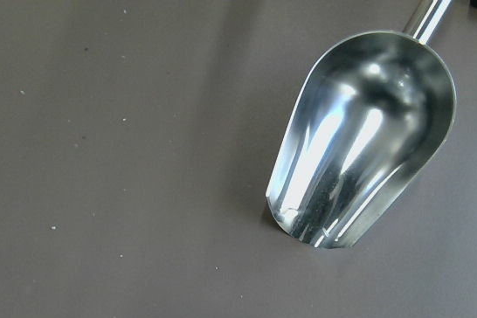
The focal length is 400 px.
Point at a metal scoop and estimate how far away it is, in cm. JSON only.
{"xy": [363, 140], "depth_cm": 27.7}
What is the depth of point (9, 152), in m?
0.310
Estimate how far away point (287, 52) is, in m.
0.317
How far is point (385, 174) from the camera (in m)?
0.270
